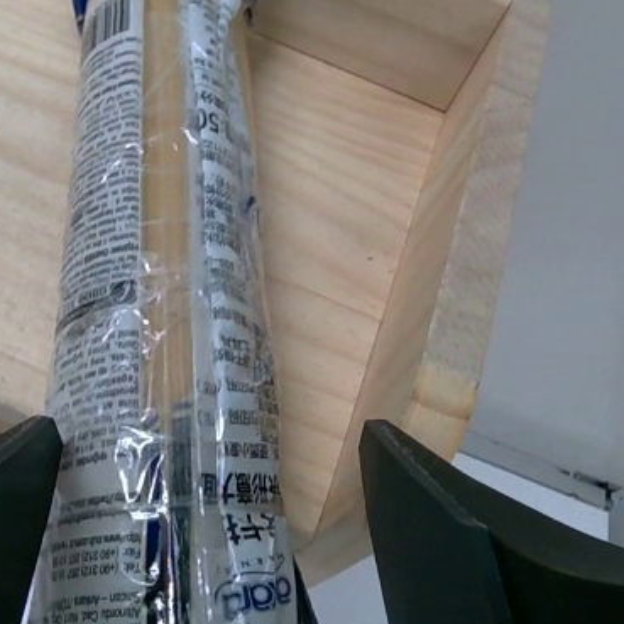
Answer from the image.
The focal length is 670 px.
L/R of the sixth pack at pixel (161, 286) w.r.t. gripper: left
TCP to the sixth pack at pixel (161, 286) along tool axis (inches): 1.2
